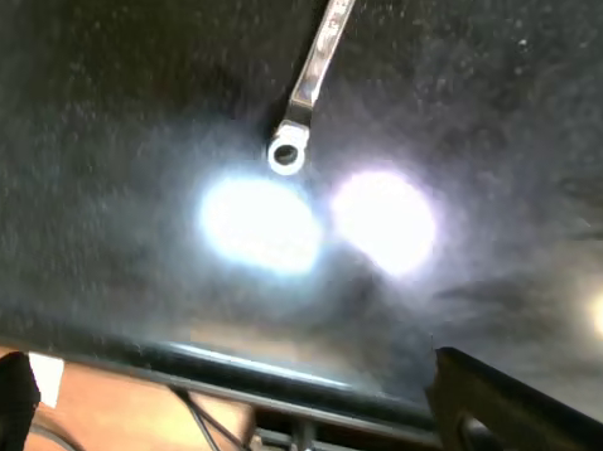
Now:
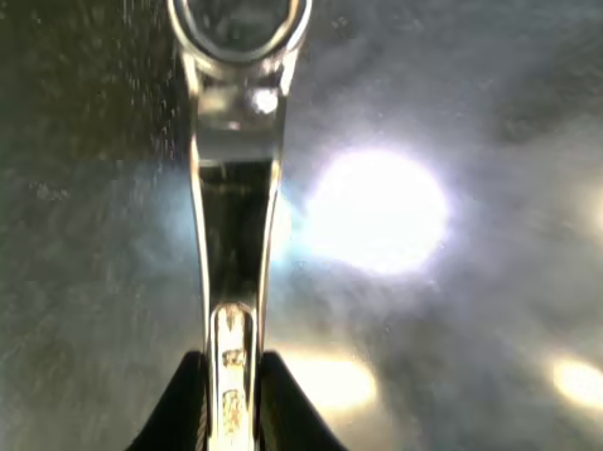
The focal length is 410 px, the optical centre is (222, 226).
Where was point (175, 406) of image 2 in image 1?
on the gripper
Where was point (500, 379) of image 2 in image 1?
[559, 202]
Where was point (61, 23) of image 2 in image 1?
out of view
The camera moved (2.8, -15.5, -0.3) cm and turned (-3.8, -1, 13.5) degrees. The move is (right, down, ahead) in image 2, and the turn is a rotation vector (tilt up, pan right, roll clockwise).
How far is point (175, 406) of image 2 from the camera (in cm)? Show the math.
Same point in image 1: it moves with the camera, so can't triangulate
Depth ≈ 7.2 cm
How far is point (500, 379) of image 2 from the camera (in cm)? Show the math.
Same point in image 1: (559, 202)
Lens distortion: small
Corrected for the turn = (559, 202) rotated by (3.8, 1, -13.5) degrees = (557, 93)
Shift in y = 93 - 379 = -286 px
Pixels from centre = 93 - 226 = -133 px
Depth = (focal length × move down - pixels from centre × move ahead) / shift = (410 × (-15.5) - (-133) × (-0.3)) / (-286) = (-6355 - 39.9) / (-286) = -6394.9 / (-286) = 22.4 cm
